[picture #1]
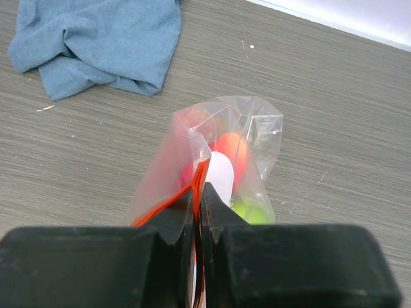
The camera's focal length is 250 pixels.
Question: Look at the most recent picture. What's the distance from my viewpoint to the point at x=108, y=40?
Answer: Maybe 39.3 cm.

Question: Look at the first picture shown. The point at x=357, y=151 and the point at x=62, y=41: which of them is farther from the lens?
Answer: The point at x=357, y=151 is the farther one.

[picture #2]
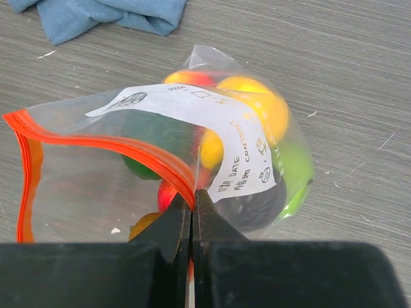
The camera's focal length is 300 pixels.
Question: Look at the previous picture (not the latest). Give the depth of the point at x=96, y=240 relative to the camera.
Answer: 3.4 cm, roughly.

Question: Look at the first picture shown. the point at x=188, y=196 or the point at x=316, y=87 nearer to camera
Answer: The nearer one is the point at x=188, y=196.

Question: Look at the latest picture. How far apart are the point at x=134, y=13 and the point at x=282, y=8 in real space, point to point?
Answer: Around 18.8 cm.

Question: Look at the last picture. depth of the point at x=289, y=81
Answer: That's 36.8 cm.

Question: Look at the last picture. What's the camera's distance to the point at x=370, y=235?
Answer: Roughly 34.1 cm.

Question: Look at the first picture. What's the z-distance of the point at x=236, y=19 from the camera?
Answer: 46.9 cm or so.

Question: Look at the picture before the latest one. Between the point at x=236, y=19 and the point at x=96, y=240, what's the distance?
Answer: Just about 51.8 cm.

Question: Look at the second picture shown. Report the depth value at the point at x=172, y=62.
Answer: 37.2 cm or so.

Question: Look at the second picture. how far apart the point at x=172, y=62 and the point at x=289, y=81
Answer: About 14.7 cm, straight-line.

